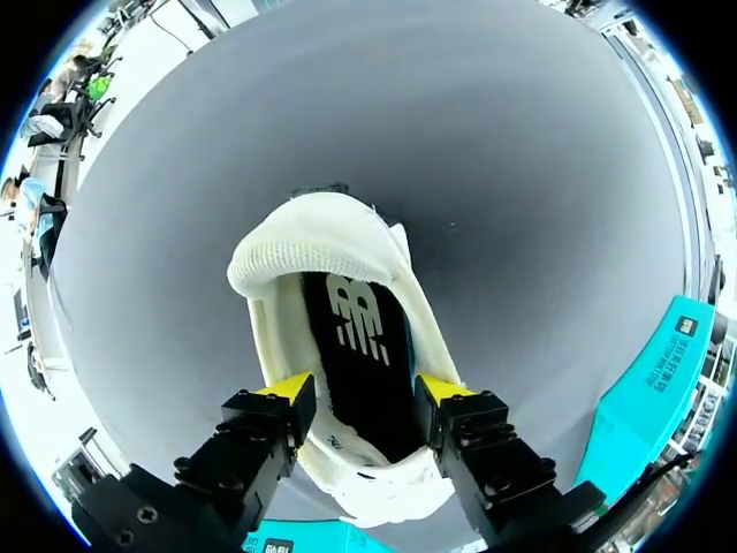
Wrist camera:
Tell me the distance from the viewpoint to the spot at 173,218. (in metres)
I'd estimate 0.168 metres.

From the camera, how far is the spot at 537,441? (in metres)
The camera is 0.198 metres from the spot at 537,441.

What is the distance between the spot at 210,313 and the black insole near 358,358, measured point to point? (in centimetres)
About 14.0 centimetres.

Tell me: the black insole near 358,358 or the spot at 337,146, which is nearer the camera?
Going with the black insole near 358,358.

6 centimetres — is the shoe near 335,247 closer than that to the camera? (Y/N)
N.

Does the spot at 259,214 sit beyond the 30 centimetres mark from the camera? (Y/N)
N.

